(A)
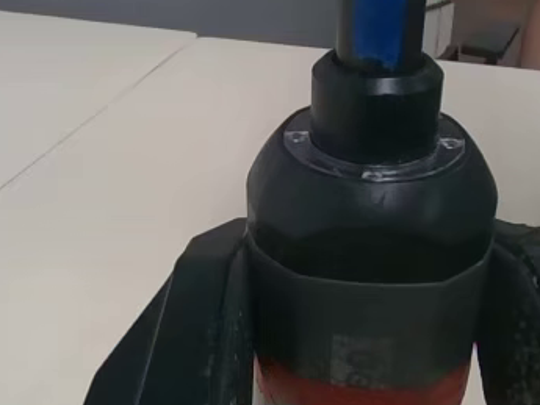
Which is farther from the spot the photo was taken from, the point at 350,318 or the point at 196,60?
The point at 196,60
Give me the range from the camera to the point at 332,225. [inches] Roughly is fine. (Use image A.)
About 3 in
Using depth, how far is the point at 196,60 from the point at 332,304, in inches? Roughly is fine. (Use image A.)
About 18 in
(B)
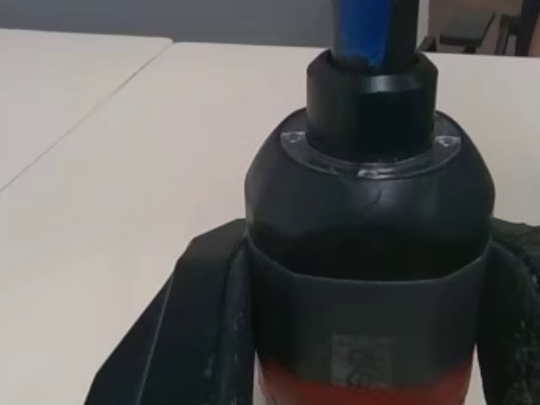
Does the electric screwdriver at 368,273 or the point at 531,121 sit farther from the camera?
The point at 531,121
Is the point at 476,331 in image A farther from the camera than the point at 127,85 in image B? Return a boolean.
False
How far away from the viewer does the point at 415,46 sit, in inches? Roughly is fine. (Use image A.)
About 3 in
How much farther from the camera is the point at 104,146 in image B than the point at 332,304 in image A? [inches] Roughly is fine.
13 in
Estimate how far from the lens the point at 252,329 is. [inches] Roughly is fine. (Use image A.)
About 3 in
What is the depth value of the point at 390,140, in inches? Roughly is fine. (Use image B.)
About 3 in
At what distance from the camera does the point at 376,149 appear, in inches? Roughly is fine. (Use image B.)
About 3 in
